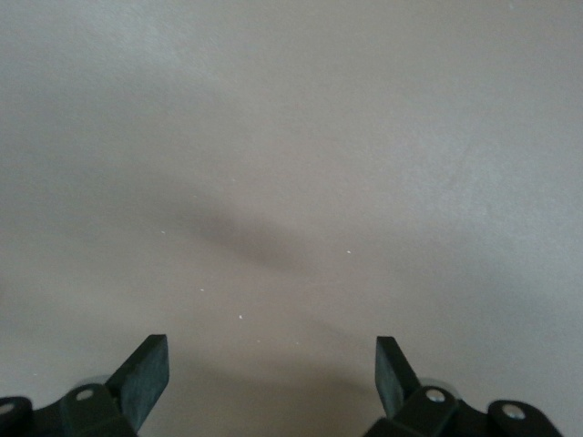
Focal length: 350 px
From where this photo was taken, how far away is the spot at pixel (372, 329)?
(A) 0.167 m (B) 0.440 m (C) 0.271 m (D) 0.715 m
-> C
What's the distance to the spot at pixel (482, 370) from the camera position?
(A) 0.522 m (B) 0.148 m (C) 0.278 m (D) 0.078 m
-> C
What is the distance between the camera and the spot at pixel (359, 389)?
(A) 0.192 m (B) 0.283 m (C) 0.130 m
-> B
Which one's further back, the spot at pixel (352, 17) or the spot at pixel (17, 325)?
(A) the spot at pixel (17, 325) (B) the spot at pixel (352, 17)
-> A
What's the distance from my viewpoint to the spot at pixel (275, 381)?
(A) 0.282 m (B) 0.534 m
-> A
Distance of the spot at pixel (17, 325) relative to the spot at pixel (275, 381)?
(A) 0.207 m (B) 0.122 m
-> A
